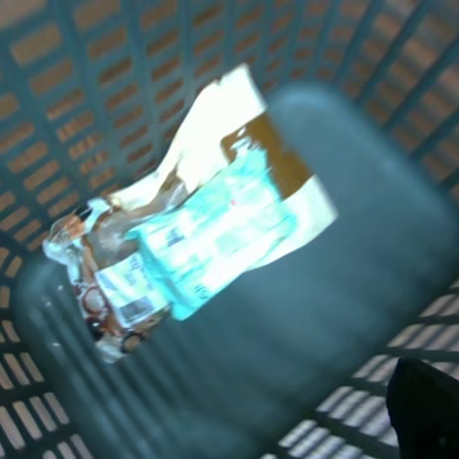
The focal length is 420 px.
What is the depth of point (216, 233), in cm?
30.9
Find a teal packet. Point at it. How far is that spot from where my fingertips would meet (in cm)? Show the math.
Where the fingertips would meet: pixel (180, 376), depth: about 9.5 cm
Teal packet: pixel (204, 241), depth: about 30.6 cm
Forward = object depth - fingertip depth = 30.6 - 9.5 = 21.1 cm
Right of the fingertips: about 1.5 cm
Down from the fingertips: about -2.5 cm
Distance = sqrt(forward^2 + right^2 + down^2) = sqrt(21.1^2 + 1.5^2 + (-2.5)^2) = 21.3 cm
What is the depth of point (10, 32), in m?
0.189
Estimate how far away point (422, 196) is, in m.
0.370
